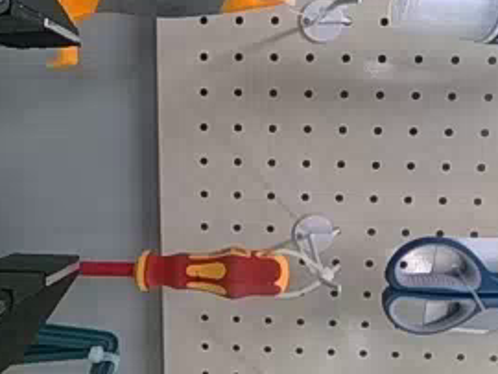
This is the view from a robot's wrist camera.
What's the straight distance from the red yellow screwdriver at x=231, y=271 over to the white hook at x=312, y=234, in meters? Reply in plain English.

Somewhere around 0.113 meters.

